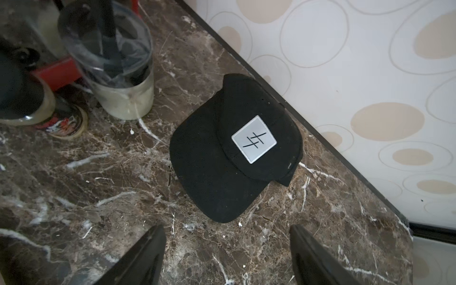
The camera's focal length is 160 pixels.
Distance from the jaw tips to the black cap seen at column 236, row 144 along the approach axis (cm)? Reply in plain English.
Only counting the approach direction, the black cap seen at column 236, row 144 is forward of the fingertip plane by 14.1 centimetres.
Report the depth value at the tag seen at column 254, row 140. (Unit: cm) Reply in plain English.
The image puts the tag seen at column 254, row 140 at a depth of 22.7 centimetres.
Is the gripper's aim off the tag seen at column 254, row 140 by no more than 2 centimetres?
Nope.
Before grasping the black cap seen at column 236, row 144, does the gripper need to go left?
Nope.
